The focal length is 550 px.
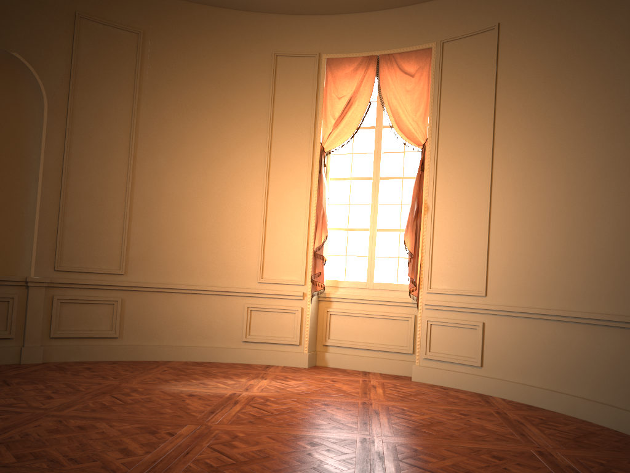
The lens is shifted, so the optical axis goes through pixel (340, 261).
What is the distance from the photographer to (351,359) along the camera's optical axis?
6.49 meters

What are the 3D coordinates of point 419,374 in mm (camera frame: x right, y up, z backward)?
(855, -1215, -5902)

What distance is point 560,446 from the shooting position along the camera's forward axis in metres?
3.67

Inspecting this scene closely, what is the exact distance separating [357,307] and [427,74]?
2.79m

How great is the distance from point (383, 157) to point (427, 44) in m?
1.34

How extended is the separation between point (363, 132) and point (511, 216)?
86.9 inches

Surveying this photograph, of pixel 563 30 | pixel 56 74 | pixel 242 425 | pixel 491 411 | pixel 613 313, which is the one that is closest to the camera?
pixel 242 425

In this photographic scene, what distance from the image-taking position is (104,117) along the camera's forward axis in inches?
240

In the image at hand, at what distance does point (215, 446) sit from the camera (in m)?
3.21

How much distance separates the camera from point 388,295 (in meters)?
6.38

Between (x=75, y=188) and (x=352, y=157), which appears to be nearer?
(x=75, y=188)

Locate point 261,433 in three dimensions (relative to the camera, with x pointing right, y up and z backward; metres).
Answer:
(-0.51, -1.12, -3.56)

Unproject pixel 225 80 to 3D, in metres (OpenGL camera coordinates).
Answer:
(-1.39, 2.19, -6.60)

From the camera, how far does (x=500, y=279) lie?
5402 millimetres

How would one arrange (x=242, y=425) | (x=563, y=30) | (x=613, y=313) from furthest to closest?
1. (x=563, y=30)
2. (x=613, y=313)
3. (x=242, y=425)

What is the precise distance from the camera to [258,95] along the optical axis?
664 centimetres

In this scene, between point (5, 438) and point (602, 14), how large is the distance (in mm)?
5444

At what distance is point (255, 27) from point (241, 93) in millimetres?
836

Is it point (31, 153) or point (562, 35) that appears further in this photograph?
point (31, 153)

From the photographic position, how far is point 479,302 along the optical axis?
18.2ft

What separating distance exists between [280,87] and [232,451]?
475 cm

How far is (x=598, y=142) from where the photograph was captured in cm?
462

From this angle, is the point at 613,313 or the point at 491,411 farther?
the point at 491,411
